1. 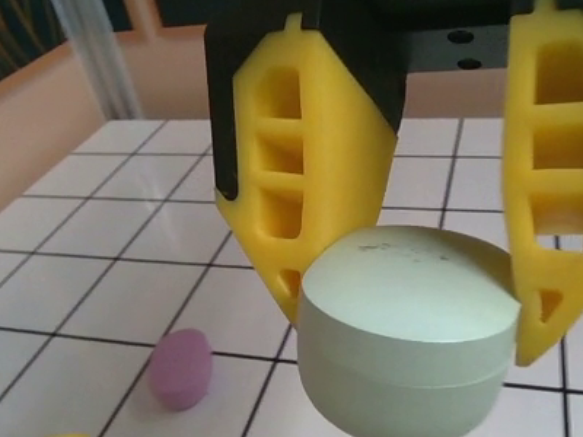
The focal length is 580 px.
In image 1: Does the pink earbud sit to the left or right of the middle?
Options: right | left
left
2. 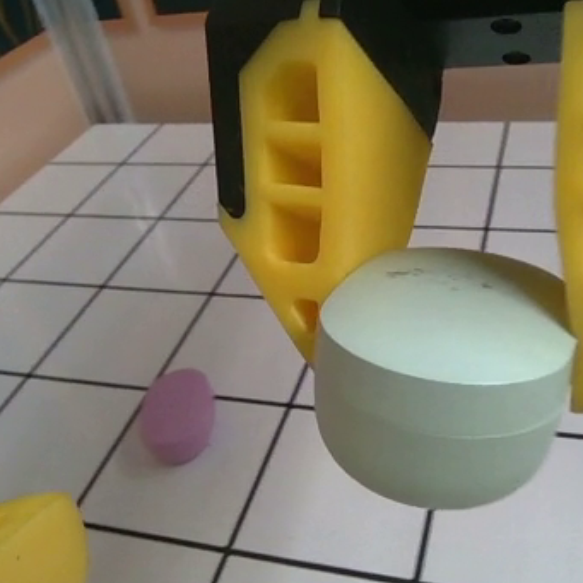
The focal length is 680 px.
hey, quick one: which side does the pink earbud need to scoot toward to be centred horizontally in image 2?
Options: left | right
right
